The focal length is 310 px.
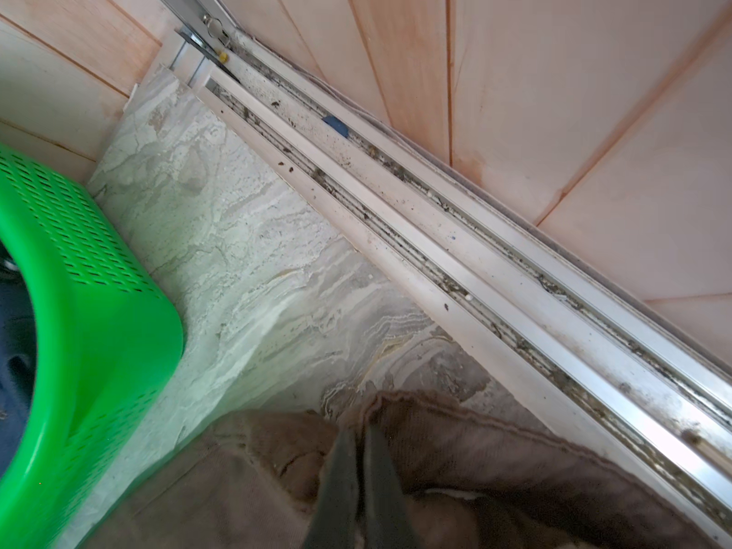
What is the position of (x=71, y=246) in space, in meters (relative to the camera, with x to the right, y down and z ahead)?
(-0.172, -0.015, 0.172)

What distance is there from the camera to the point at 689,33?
68 mm

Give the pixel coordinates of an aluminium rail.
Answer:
(507, 294)

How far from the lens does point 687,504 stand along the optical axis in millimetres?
149

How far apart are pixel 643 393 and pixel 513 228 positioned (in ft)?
0.367

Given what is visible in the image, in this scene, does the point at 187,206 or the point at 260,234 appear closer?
the point at 260,234

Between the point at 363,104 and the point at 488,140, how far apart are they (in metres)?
0.116

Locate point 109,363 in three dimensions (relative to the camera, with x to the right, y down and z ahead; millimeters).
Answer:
(-130, 42, 151)

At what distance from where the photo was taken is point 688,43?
0.069 meters

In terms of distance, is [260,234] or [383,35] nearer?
[383,35]

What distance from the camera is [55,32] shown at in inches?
8.77

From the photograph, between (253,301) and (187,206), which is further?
(187,206)

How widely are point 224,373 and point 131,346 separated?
5.8cm

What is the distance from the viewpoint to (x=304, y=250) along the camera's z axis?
0.194 m

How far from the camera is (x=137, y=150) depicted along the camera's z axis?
24.5cm

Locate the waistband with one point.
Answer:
[460,452]

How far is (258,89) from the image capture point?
272 millimetres

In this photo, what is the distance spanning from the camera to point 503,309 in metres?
0.180

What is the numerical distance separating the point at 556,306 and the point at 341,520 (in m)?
0.184
